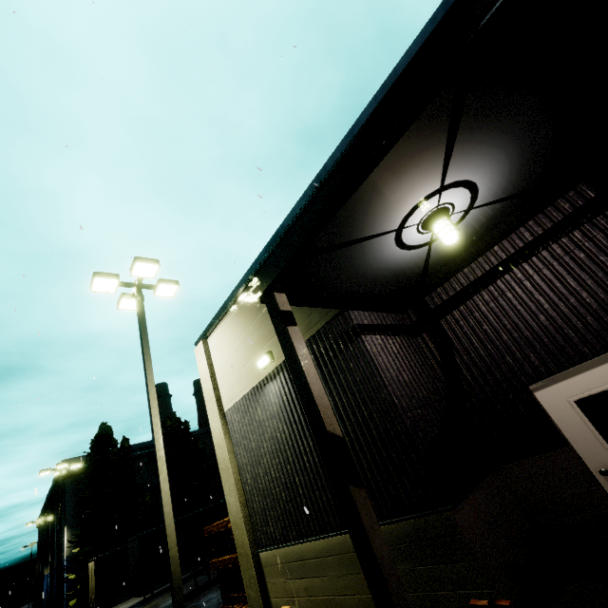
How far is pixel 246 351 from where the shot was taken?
8344 mm

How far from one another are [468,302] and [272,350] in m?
4.47

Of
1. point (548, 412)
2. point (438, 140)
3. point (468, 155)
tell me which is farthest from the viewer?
point (548, 412)

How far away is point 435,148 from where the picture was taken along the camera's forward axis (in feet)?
10.3

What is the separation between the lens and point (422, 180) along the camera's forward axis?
3.48 m

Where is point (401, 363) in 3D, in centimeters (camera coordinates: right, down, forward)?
(185, 113, 577)

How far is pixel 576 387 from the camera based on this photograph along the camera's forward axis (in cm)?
491

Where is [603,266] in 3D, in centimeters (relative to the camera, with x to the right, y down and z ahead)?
(462, -58, 469)

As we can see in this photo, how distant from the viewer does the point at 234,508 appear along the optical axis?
26.2ft

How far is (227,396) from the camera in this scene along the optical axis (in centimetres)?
895

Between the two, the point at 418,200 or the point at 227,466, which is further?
the point at 227,466

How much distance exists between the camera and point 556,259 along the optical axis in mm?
5117

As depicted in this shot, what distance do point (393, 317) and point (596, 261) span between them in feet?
11.1

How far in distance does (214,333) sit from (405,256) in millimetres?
6935

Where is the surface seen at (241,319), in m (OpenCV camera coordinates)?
(-1.77, 0.44, 8.62)

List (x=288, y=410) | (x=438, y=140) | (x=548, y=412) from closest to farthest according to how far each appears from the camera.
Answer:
(x=438, y=140) < (x=548, y=412) < (x=288, y=410)

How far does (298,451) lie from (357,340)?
9.57 ft

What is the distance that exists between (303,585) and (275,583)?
108cm

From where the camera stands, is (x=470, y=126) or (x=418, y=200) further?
(x=418, y=200)

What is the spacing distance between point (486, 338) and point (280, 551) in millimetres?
6396

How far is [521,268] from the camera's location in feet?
18.0

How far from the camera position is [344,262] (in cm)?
434

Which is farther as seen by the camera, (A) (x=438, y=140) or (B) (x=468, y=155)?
(B) (x=468, y=155)
